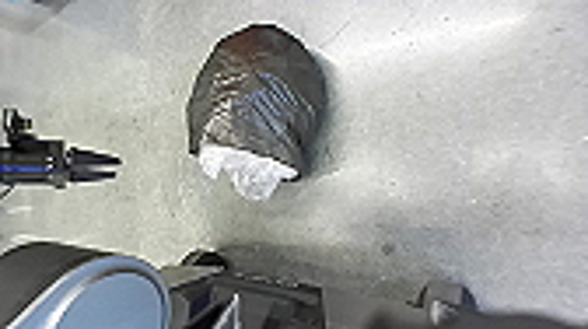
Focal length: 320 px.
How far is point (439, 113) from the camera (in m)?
0.595
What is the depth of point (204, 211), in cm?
91.7
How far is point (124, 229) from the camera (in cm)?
115.2
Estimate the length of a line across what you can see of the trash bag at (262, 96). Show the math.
True span ≈ 31.8 cm
Endpoints: (232, 177), (286, 33)
Apparent span = √((286 − 232)² + (177 − 33)²) = 154 px
